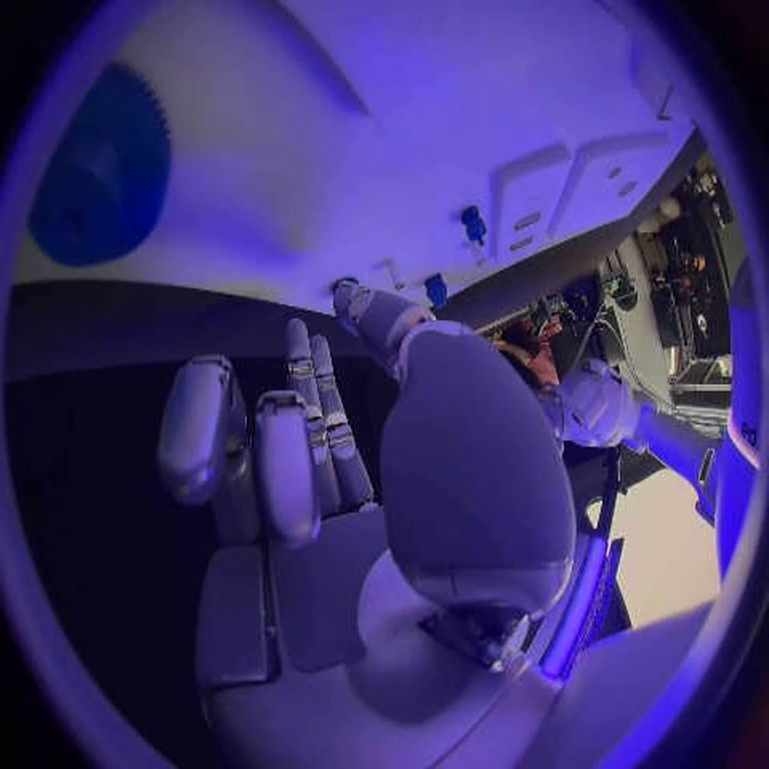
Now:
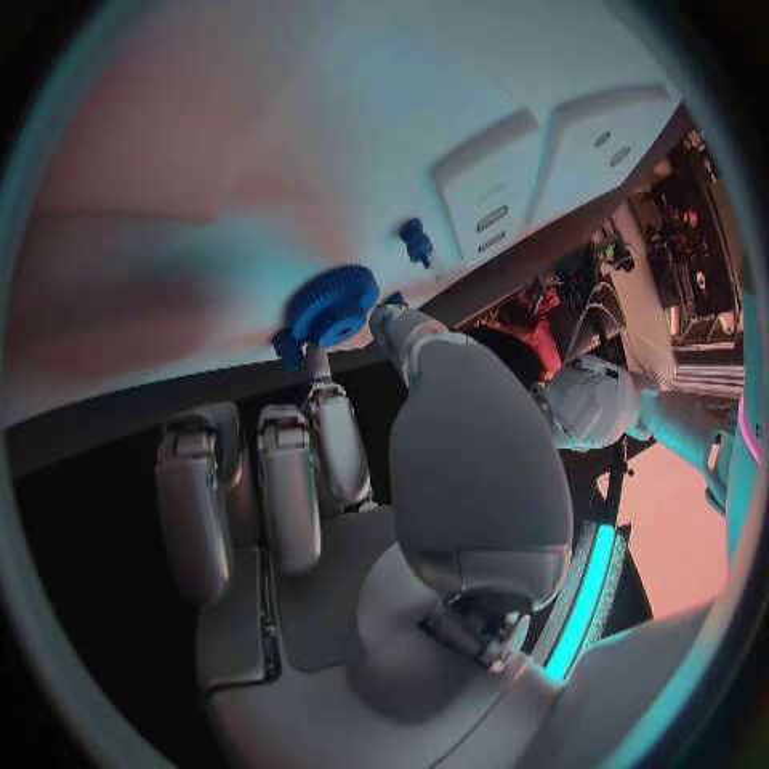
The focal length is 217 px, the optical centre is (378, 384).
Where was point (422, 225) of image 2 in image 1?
[479, 212]
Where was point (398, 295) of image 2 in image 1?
[437, 278]
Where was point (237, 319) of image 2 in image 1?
[321, 250]
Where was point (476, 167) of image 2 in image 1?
[526, 177]
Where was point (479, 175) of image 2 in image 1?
[526, 183]
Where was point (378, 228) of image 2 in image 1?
[445, 208]
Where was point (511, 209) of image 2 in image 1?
[542, 217]
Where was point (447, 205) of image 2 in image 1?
[500, 202]
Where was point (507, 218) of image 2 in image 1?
[537, 225]
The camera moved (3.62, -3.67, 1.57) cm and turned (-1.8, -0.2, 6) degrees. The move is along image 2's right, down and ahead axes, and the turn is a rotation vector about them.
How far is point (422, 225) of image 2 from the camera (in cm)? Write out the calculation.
Match in image 1: (479, 212)
Lens distortion: too large to triangulate
Depth by eye: about 10.7 cm
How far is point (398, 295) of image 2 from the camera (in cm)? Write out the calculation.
Match in image 1: (437, 278)
Lens distortion: too large to triangulate
Depth by eye: about 18.8 cm
